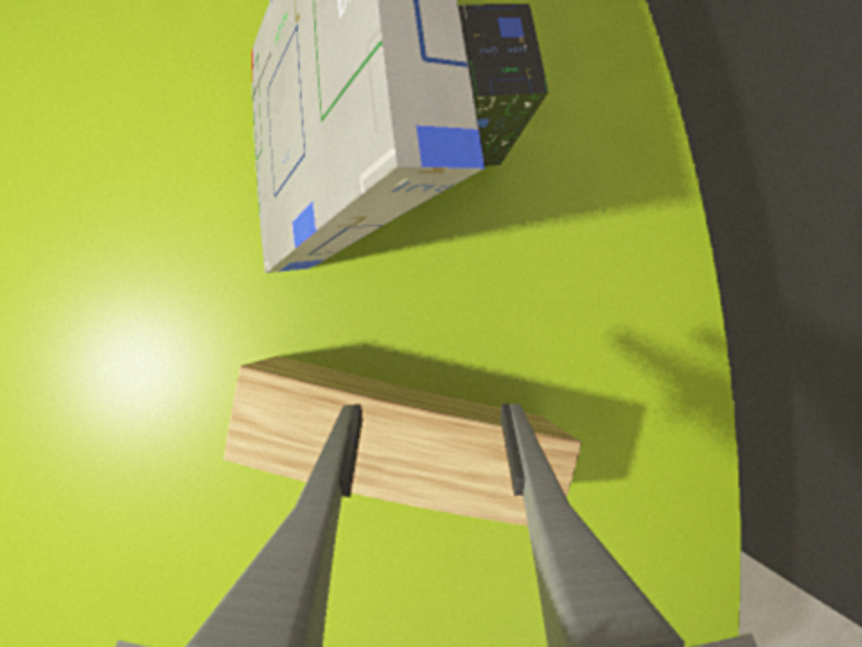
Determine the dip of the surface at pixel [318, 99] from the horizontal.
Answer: 66°
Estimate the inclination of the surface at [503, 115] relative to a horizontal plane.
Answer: 90°
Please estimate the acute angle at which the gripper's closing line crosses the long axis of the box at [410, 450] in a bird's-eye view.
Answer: 13°
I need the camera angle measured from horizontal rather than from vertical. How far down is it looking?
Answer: 87°
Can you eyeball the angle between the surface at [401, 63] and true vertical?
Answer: 66°
